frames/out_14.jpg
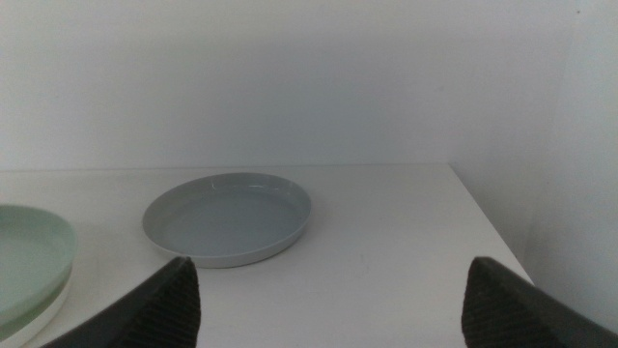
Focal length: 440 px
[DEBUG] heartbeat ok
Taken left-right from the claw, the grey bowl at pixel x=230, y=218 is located 9.8 centimetres left.
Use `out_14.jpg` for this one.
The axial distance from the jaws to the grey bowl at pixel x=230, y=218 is 36.2 centimetres.
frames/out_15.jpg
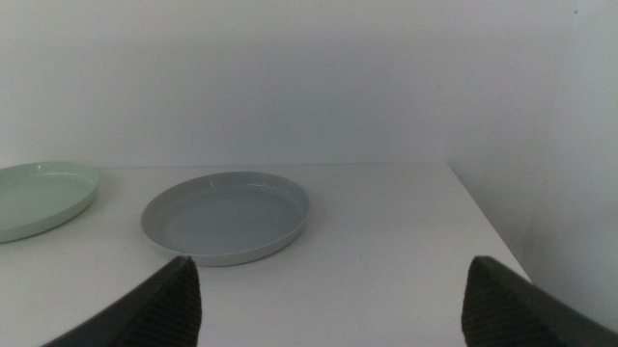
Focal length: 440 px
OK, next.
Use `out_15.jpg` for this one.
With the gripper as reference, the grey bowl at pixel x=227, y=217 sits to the left.
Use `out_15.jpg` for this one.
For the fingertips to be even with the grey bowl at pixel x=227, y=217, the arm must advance 36.2 centimetres.
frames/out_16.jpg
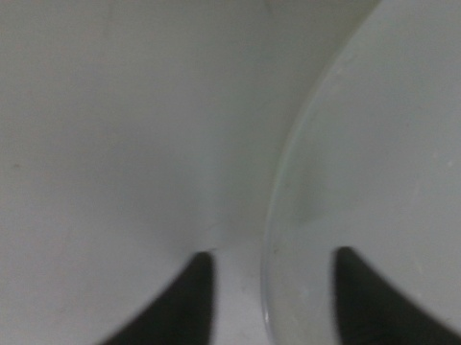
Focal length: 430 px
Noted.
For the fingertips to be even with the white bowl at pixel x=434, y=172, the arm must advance 2.9 centimetres.
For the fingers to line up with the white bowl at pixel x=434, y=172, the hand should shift 5.1 centimetres right.
